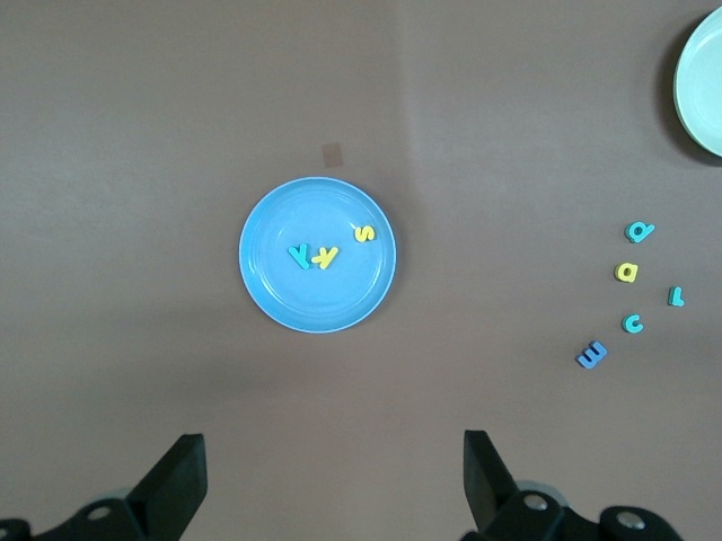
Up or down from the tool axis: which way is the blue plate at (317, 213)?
up

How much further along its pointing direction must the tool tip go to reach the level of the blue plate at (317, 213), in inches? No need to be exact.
16 in

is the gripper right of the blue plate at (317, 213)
yes

